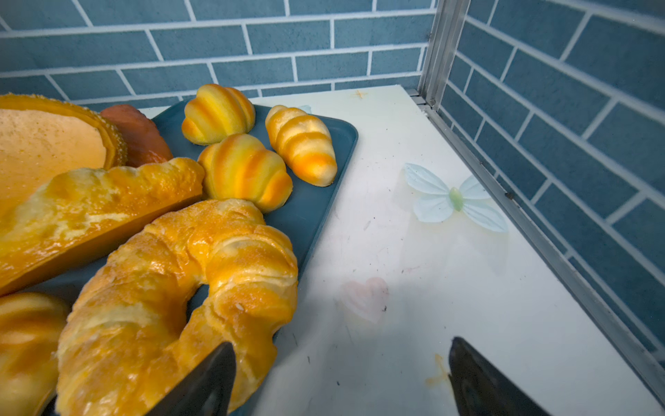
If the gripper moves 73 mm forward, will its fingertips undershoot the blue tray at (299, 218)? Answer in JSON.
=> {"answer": true}
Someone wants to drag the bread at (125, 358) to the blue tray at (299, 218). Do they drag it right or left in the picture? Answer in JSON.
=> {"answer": "right"}
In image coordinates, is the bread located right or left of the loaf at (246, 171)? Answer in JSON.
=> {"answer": "left"}
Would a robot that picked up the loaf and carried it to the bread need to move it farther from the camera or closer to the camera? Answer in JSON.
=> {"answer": "closer"}
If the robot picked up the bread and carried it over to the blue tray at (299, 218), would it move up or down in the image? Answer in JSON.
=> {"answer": "up"}
